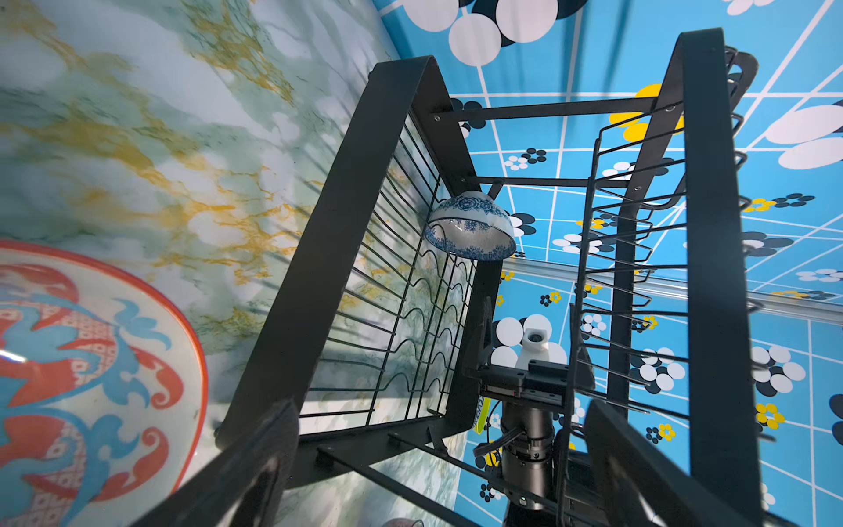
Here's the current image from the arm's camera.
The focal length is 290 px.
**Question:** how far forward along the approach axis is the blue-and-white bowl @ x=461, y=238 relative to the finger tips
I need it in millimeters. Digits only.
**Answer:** 322

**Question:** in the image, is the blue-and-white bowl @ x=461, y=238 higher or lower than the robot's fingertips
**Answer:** higher

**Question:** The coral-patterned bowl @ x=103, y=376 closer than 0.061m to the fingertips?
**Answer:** no

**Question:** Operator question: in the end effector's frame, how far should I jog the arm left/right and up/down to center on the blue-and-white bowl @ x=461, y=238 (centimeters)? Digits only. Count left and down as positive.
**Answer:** -3.7, 9.1

